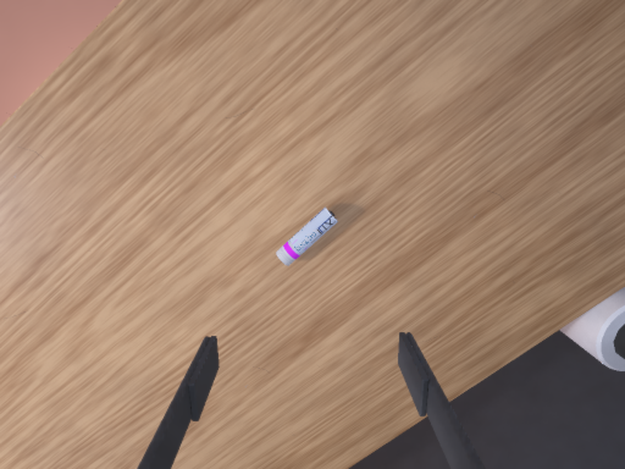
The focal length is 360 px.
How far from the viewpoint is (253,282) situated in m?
0.362

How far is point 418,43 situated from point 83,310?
406 mm

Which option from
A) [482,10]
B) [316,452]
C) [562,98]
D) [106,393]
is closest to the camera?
[482,10]

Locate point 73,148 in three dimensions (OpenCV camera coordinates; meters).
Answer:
(-0.211, -0.076, 0.315)

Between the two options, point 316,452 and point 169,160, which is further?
point 316,452

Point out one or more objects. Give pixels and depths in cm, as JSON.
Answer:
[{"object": "battery", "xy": [307, 236], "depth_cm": 33.2}]

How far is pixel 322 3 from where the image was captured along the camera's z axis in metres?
0.292

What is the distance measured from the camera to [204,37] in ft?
0.967

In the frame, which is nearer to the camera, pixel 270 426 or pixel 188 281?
pixel 188 281

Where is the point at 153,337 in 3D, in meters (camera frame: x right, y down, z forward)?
(-0.167, 0.108, 0.375)

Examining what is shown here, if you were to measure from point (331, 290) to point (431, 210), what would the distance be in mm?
128

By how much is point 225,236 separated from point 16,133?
0.197 m

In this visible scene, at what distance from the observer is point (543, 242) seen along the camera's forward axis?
0.366 meters

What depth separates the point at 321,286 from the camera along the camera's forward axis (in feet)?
1.206

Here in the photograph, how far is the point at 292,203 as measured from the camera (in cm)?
34.0

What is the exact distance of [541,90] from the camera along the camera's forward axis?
0.321m

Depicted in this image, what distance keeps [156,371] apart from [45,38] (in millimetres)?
1147

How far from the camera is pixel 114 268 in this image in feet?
1.149
